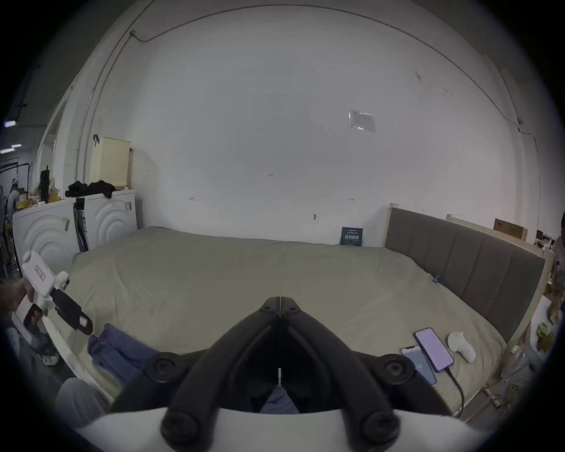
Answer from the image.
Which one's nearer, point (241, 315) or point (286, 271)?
Point (241, 315)
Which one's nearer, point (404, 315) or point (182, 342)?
Point (182, 342)
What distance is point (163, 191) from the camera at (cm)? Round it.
121cm
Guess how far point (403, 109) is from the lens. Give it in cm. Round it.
97cm
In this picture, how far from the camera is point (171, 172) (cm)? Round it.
117cm
